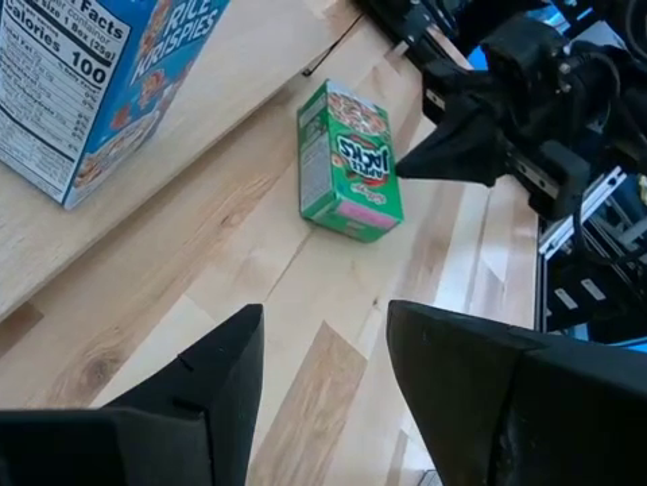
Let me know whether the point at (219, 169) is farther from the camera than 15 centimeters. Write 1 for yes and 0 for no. 1
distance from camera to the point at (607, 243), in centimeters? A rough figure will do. 72
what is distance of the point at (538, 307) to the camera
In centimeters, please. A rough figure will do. 53
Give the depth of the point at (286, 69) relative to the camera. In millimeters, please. 341
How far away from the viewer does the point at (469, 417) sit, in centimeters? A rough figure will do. 7
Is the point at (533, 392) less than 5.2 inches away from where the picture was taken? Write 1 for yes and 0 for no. 1
